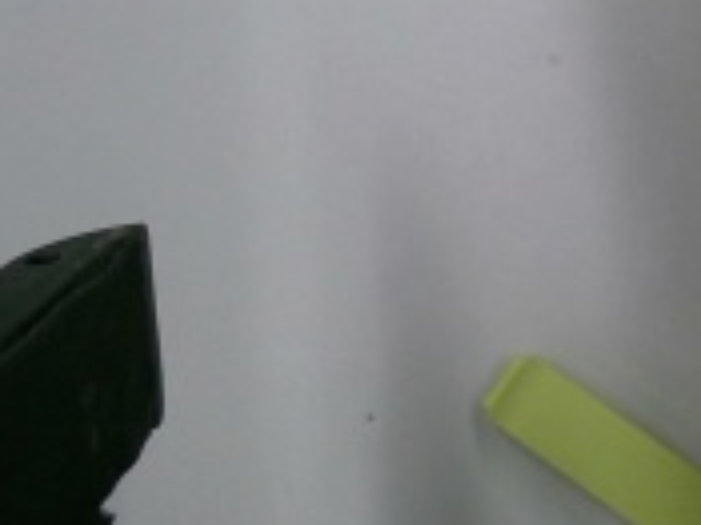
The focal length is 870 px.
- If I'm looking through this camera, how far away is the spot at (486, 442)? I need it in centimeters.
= 14.9
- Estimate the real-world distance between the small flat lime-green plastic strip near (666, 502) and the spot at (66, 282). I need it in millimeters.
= 98
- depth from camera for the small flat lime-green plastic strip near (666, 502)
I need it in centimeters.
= 13.4
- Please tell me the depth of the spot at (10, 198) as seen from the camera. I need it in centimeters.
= 16.8
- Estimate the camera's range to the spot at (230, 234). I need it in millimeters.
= 161
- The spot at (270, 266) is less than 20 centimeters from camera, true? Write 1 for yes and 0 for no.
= 1
